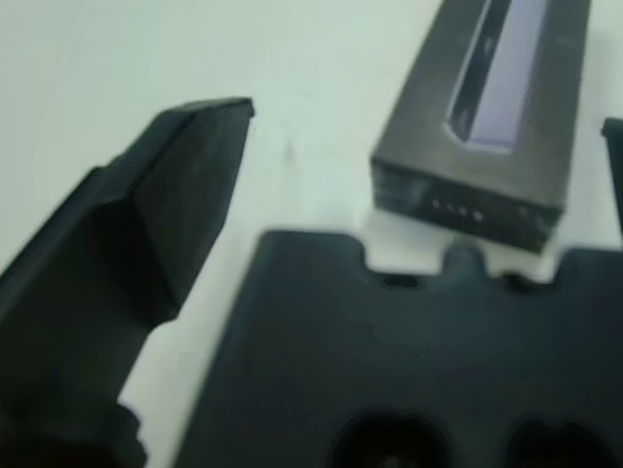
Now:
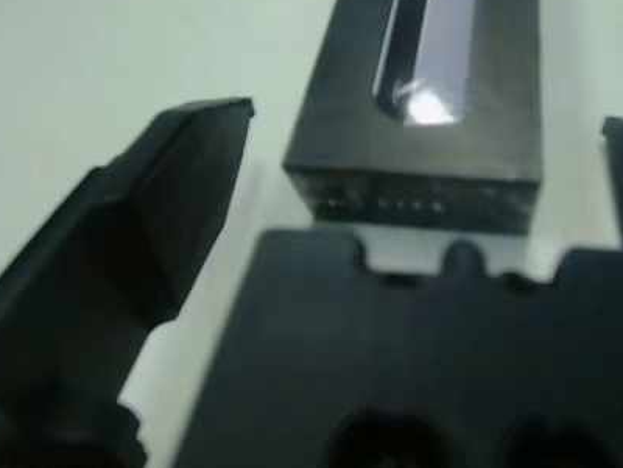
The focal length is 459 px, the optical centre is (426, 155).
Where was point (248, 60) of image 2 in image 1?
[333, 71]
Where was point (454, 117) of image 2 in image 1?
[505, 148]
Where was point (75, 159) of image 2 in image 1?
hidden
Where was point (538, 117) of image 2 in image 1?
[569, 162]
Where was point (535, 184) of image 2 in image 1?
[558, 211]
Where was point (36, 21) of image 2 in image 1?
[156, 1]
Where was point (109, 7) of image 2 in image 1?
[221, 4]
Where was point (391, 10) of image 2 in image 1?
[466, 57]
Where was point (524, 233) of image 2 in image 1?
[539, 250]
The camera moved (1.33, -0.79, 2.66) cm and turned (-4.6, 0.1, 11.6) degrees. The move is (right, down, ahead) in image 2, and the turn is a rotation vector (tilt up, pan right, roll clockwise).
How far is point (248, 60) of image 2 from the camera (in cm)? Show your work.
In image 1: (333, 71)
Lens distortion: small
Corrected for the turn = (333, 71) rotated by (4.6, -0.1, -11.6) degrees = (312, 54)
Shift in x = 312 - 248 = 64 px
Pixels from centre = 312 - 426 = -114 px
Depth = (focal length * move right - pixels from centre * move ahead) / shift = (459 * 1.33 - (-114) * 2.66) / 64 = (610.47 - (-303.24)) / 64 = 913.71 / 64 = 14.3 cm
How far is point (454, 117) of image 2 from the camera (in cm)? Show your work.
In image 1: (505, 148)
Lens distortion: small
Corrected for the turn = (505, 148) rotated by (4.6, -0.1, -11.6) degrees = (498, 95)
Shift in x = 498 - 454 = 44 px
Pixels from centre = 498 - 426 = 72 px
Depth = (focal length * move right - pixels from centre * move ahead) / shift = (459 * 1.33 - 72 * 2.66) / 44 = (610.47 - 191.52) / 44 = 418.95 / 44 = 9.5 cm
